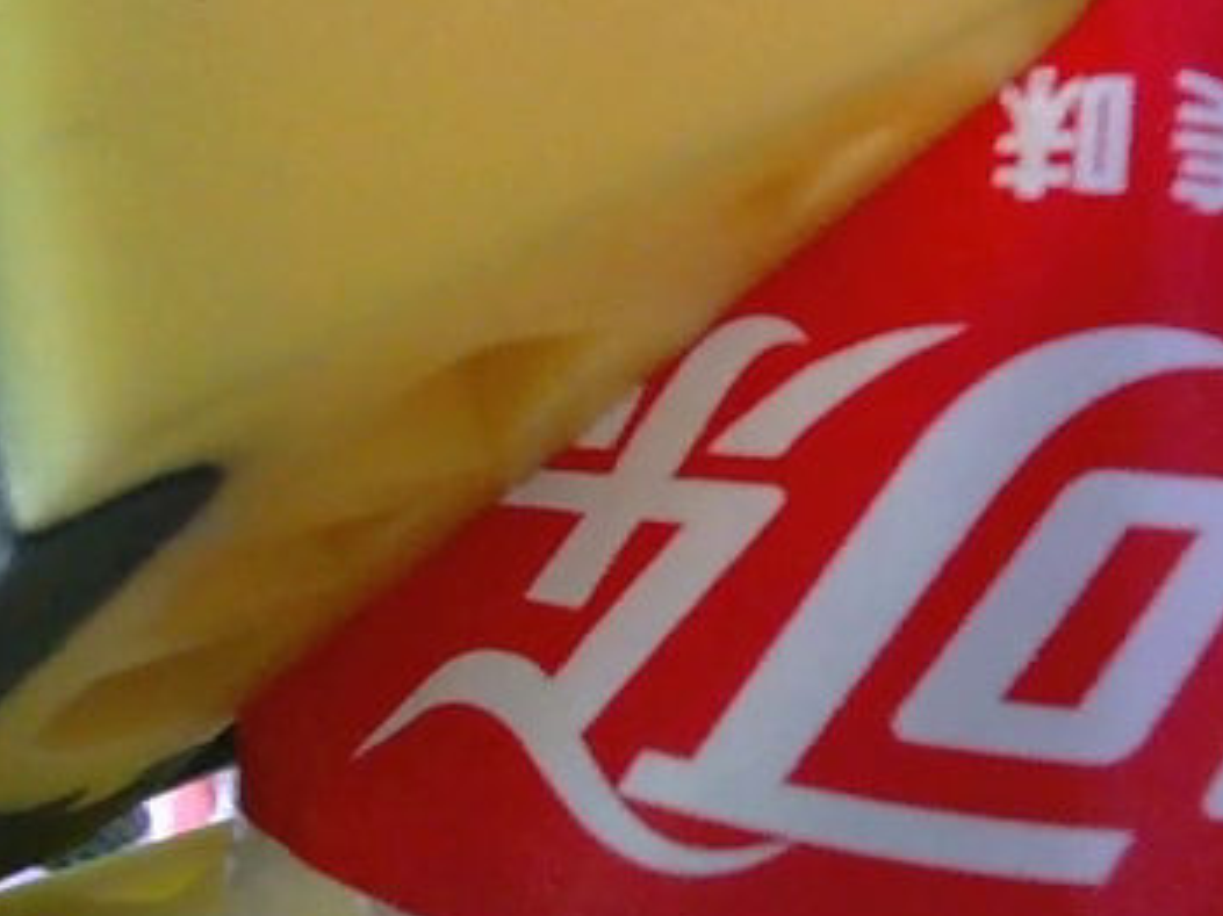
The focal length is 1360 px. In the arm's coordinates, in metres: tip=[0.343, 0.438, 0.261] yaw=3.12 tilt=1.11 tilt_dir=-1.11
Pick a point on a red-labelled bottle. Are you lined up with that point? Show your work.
Red-labelled bottle: pixel (1071, 538)
Spot straight below the gripper: (826, 861)
Error right in the image ≈ 0.043 m
Error up in the image ≈ 0.006 m
Image right, in the arm's axes = (cos(yaw), sin(yaw)) = (cos(3.12), sin(3.12)) = (-1.000, 0.022)
Image up, in the arm's axes = (-sin(yaw), cos(yaw)) = (-0.022, -1.000)
Move = error right × image right + error up × image up = 0.043 × (-1.000, 0.022) + 0.006 × (-0.022, -1.000) = (-0.043, -0.005) m
Target = tip + move = (0.343, 0.438) + (-0.043, -0.005) = (0.300, 0.433) m
Length of the move = √((-0.043)² + (-0.005)²) = 0.043 m
Lined up (within 0.02 m)? 0.043 ≥ 0.02, so no
